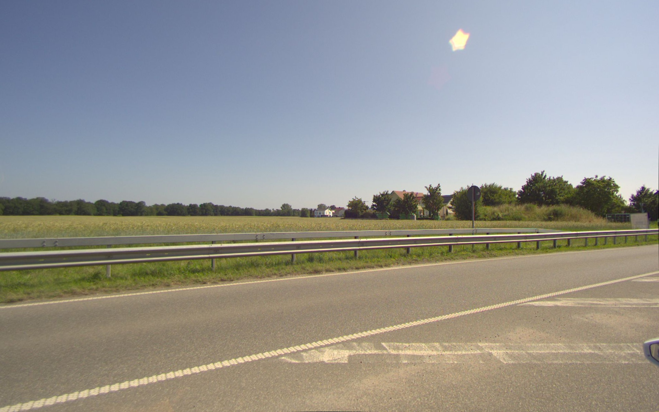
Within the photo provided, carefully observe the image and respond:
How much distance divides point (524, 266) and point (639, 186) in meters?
86.3

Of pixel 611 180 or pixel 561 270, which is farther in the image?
pixel 611 180

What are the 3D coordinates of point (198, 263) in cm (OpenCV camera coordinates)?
(-313, 125, 792)

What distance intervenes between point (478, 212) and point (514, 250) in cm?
5906

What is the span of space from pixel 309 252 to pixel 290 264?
4.26 ft

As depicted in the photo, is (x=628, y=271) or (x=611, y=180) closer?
(x=628, y=271)

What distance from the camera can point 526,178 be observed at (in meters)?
70.4

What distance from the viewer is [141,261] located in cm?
755

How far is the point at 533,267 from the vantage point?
870cm

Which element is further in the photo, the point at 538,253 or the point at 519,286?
the point at 538,253

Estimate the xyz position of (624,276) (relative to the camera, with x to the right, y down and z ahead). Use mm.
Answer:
(6632, 1472, 7657)

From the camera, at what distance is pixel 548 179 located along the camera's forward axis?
225ft

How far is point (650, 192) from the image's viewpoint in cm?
7001

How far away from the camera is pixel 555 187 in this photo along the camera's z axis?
6630cm

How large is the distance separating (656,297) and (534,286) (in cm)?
185

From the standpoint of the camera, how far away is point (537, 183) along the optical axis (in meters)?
67.6

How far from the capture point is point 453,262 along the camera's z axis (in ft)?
31.5

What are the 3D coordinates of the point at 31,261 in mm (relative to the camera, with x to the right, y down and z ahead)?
(-5244, 896, 5899)

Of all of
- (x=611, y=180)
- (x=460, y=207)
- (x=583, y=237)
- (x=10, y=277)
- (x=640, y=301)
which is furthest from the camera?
(x=460, y=207)

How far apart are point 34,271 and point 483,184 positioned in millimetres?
82413

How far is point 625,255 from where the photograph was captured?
1148 cm

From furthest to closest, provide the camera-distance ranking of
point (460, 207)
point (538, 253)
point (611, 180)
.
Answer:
point (460, 207) → point (611, 180) → point (538, 253)

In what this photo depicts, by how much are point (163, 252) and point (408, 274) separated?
17.2 feet
